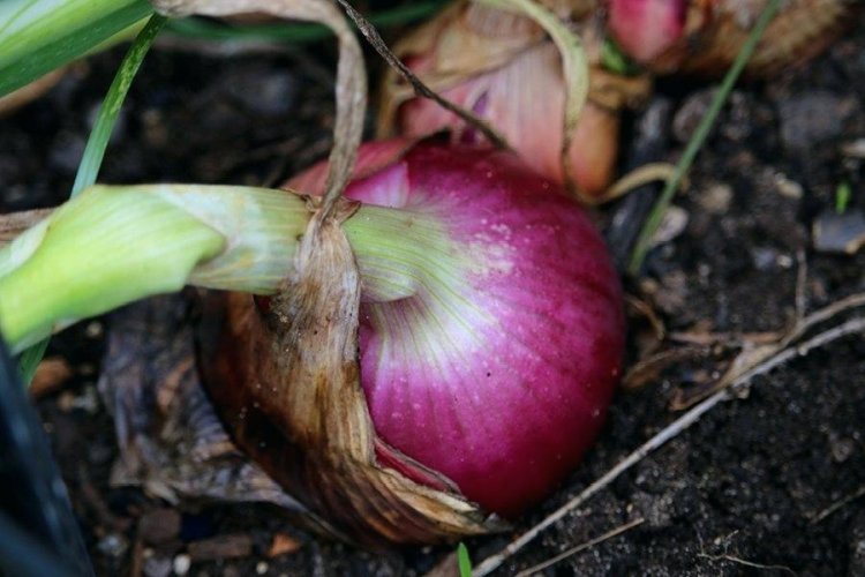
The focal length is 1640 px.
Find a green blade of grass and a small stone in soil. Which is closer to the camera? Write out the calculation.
Green blade of grass: pixel (98, 150), depth ≈ 28.9 cm
Small stone in soil: pixel (222, 547), depth ≈ 33.9 cm
Comparison: 28.9 < 33.9
Closer: green blade of grass
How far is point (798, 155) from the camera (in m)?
0.370
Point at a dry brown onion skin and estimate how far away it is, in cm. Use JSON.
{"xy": [323, 402], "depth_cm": 29.2}
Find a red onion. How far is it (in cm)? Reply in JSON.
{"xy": [487, 324], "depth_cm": 29.6}
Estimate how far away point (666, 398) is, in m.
0.333
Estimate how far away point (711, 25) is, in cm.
35.2
